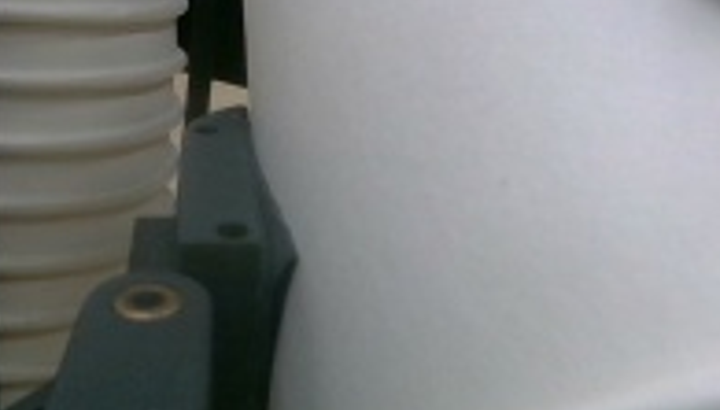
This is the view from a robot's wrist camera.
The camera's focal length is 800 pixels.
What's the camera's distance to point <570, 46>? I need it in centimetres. That's 7.2 cm.
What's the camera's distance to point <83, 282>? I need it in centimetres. That's 17.6 cm.
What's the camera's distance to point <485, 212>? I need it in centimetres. That's 7.0 cm.
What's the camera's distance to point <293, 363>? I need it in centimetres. That's 8.3 cm.
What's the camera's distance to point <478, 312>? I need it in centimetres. That's 6.8 cm.
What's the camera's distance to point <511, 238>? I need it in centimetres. That's 6.8 cm.
